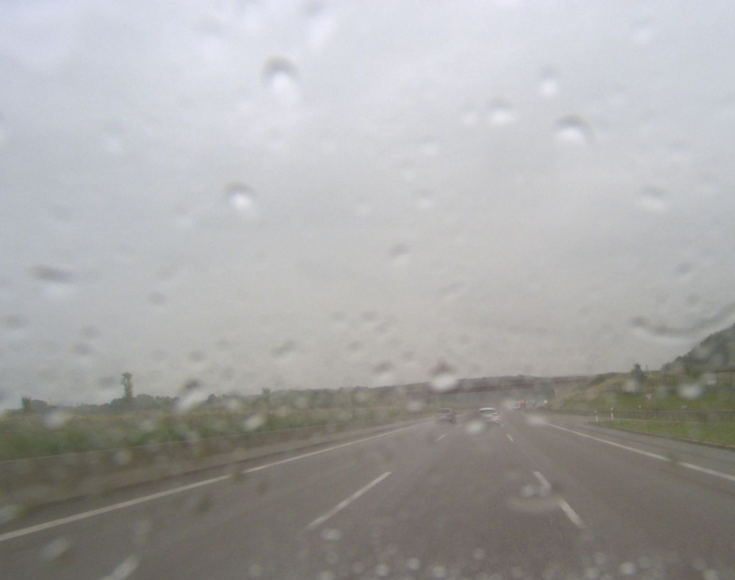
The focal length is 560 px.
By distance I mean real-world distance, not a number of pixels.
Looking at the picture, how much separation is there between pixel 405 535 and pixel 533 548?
1.55m

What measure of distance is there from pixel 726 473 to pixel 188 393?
59.7 m

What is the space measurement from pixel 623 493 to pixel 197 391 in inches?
2370

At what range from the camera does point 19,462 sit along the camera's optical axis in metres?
9.79

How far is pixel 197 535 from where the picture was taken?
6795mm

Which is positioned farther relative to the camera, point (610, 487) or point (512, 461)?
point (512, 461)

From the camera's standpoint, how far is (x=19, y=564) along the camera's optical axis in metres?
5.96

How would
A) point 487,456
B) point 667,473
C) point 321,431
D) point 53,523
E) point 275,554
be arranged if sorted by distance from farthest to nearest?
point 321,431
point 487,456
point 667,473
point 53,523
point 275,554

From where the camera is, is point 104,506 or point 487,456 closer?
point 104,506

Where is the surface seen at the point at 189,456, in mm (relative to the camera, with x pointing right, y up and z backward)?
(-4295, -4075, -14291)

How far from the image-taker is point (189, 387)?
6385cm

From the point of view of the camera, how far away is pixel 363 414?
36.1 m

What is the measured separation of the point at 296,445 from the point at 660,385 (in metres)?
48.3

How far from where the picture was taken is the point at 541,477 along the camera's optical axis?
10.8 meters

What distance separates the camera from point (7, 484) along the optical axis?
9.33 m

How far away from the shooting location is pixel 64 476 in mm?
10464

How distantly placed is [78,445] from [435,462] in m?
8.06

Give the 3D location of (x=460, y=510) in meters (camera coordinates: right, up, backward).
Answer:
(1.34, -3.14, -7.68)

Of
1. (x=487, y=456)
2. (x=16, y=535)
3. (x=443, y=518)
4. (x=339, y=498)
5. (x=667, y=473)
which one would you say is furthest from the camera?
(x=487, y=456)

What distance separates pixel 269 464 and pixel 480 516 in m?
9.79

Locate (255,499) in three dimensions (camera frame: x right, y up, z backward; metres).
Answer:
(-1.91, -3.55, -9.67)

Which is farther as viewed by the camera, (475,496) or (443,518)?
(475,496)

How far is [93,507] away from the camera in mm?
9679
